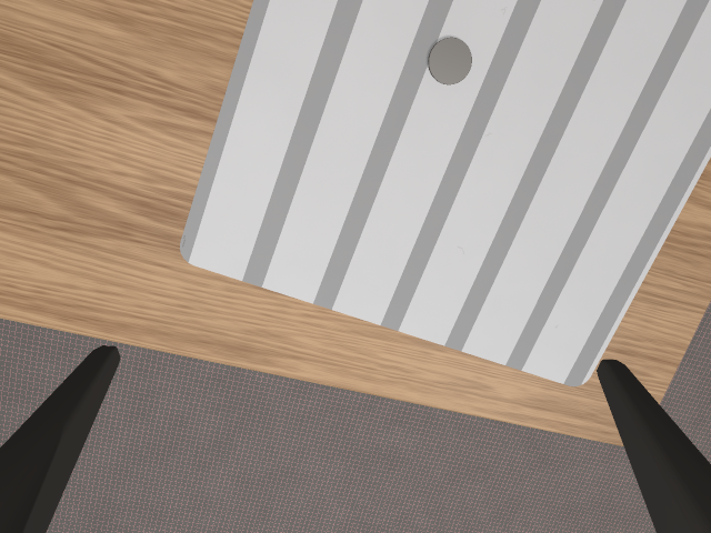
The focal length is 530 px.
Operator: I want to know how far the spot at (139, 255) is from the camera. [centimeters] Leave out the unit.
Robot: 29.2
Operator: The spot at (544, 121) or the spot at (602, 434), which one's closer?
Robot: spot at (544, 121)
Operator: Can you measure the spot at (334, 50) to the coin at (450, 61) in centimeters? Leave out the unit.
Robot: 6.0
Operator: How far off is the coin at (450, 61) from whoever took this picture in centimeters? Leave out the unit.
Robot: 27.5
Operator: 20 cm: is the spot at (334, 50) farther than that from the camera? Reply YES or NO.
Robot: YES
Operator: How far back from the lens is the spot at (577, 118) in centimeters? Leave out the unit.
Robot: 29.2
